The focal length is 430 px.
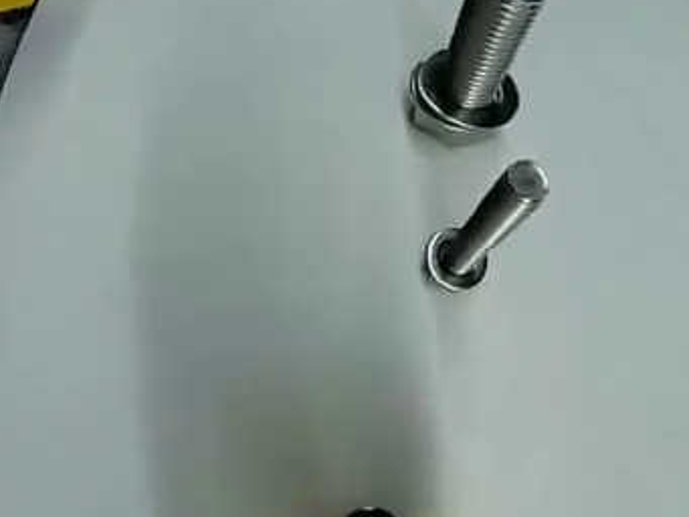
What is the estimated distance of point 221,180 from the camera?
0.14 metres

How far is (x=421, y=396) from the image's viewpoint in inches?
4.83

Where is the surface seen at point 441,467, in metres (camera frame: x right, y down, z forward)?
(0.030, 0.063, 0.116)

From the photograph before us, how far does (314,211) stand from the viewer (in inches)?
5.50

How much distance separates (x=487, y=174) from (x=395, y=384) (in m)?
0.08

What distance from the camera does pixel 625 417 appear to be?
0.393ft

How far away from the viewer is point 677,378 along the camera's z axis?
4.86 inches

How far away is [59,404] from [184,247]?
7.3 cm

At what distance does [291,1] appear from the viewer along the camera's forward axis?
17.2cm

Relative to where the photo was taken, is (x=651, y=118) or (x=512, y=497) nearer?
(x=512, y=497)

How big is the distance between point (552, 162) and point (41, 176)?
0.21 meters

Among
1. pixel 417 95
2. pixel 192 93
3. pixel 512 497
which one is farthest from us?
pixel 192 93

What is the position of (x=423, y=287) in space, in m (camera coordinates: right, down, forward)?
(0.025, 0.009, 0.132)

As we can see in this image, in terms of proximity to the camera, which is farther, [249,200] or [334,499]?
[249,200]

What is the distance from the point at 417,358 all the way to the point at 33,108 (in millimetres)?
209

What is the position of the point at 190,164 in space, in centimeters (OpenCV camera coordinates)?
(-5.5, -3.6, 14.6)

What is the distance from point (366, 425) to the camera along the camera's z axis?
0.12 metres

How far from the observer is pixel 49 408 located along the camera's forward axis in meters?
0.12

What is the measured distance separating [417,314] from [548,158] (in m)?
0.08

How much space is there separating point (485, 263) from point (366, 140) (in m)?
0.06

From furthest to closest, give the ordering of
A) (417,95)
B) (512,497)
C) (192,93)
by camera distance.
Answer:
1. (192,93)
2. (417,95)
3. (512,497)

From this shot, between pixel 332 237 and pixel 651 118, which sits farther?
pixel 651 118

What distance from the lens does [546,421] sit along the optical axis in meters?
0.12
